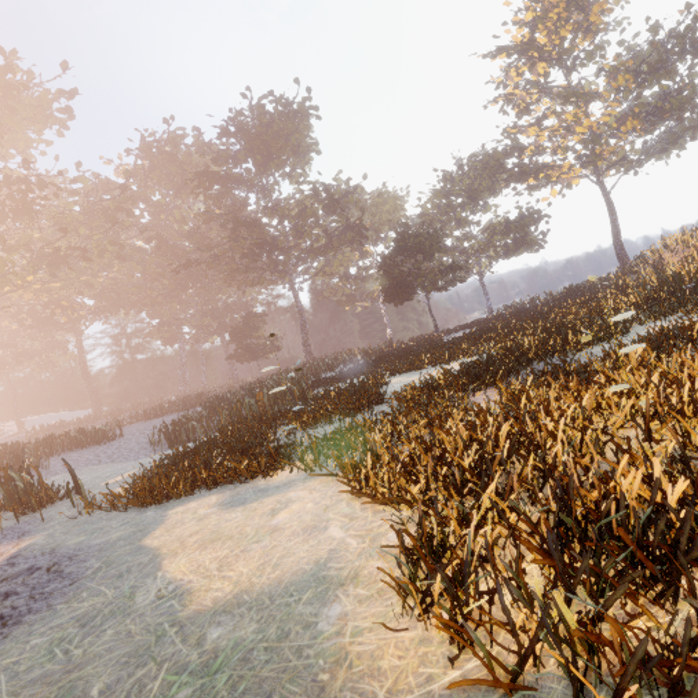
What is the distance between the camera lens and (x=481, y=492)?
3609 mm

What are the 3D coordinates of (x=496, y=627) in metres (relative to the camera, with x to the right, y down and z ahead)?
(0.82, 1.53, 2.52)

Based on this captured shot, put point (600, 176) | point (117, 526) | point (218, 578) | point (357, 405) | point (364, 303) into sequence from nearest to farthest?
point (218, 578)
point (117, 526)
point (357, 405)
point (600, 176)
point (364, 303)

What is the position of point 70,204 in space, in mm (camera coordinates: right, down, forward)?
(-25460, -13458, 40644)

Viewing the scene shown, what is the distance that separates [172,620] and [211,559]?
99cm

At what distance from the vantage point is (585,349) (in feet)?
34.4

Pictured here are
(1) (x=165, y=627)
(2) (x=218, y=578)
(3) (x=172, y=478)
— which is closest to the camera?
(1) (x=165, y=627)

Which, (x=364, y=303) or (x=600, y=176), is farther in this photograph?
(x=364, y=303)

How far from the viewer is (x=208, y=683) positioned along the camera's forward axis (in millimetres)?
2843

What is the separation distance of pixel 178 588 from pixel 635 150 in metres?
64.9

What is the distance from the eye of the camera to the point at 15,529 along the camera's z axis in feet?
30.7

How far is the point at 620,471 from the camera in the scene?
3.13 m

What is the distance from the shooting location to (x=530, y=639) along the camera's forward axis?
2.20 meters

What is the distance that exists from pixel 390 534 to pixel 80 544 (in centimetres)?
520

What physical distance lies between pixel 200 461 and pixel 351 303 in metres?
47.2

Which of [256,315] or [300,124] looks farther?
[256,315]

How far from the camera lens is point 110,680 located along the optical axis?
3.20 m

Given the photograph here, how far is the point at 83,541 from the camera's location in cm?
689

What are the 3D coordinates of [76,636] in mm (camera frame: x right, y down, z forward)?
(-2282, 2394, 3984)

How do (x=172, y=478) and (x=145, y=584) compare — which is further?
(x=172, y=478)

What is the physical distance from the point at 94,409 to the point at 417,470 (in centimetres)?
6699

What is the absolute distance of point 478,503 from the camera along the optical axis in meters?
3.74

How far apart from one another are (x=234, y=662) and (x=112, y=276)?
58.1 meters
